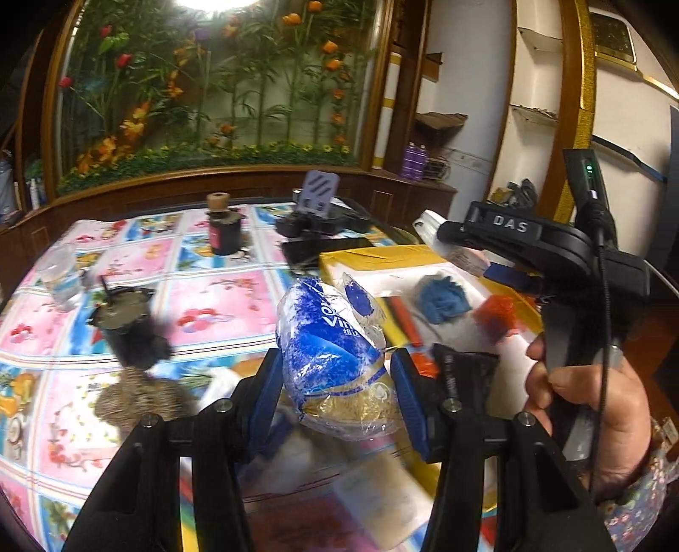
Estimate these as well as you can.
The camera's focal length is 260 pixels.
Query: depth of the table seen at (x=140, y=263)
(a) 91 centimeters
(b) 46 centimeters
(c) 65 centimeters
(d) 33 centimeters
Result: d
Query: How far back from the lens is the black jar seen at (x=223, y=231)?
(a) 18 centimeters
(b) 36 centimeters
Result: b
Query: what's the gap in depth from the metal scourer seen at (x=140, y=399) to the blue cloth seen at (x=443, y=295)
(a) 25 centimeters
(b) 15 centimeters
Result: b
Query: So how far away from us is pixel (x=355, y=466) in this picture?
(a) 9 centimeters
(b) 16 centimeters
Result: b
Query: please estimate depth for pixel (x=431, y=415)
(a) 7 centimeters
(b) 21 centimeters
(c) 4 centimeters
(d) 12 centimeters
Result: a
Query: What is the distance between the camera and pixel (x=498, y=167)?
(a) 322 centimeters
(b) 99 centimeters
(c) 581 centimeters
(d) 179 centimeters
Result: b
Query: How far away does pixel (x=342, y=510) sit from the point where this was shot?
(a) 8 centimeters
(b) 13 centimeters
(c) 33 centimeters
(d) 21 centimeters
Result: b
Query: Where along the depth axis is pixel (x=227, y=273), counting from the camera?
(a) 48 centimeters
(b) 34 centimeters
Result: b
